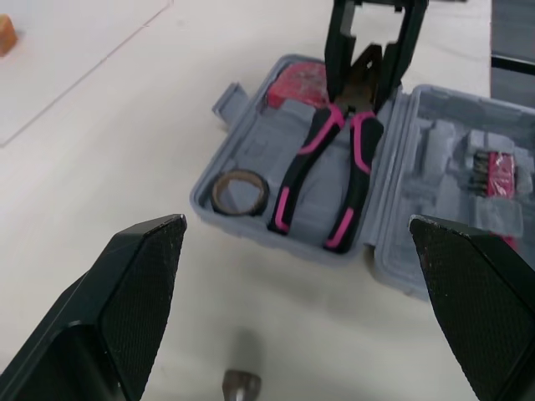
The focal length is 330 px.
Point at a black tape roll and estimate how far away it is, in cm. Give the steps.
Position in the image: (246, 175)
Endpoints: (211, 192), (268, 192)
Size in the image = 268 - 211 = 57 px
Physical size: about 4.1 cm
Depth = focal length * physical size / size in the image = 330 * 4.1 / 57 = 23.7 cm
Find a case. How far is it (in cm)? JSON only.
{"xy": [437, 127], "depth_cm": 27.2}
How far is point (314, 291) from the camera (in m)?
0.205
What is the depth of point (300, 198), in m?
0.239
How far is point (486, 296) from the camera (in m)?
0.068
